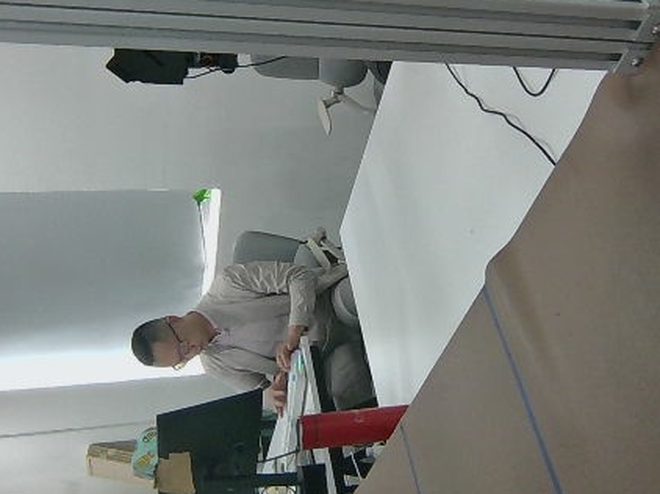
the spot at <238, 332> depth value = 2.68 metres
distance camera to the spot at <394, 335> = 1.52 metres
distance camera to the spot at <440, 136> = 1.26 metres
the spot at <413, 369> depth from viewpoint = 1.43 metres
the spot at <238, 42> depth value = 0.50 metres
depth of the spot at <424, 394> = 1.10 metres
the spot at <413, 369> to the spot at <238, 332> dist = 1.35 metres
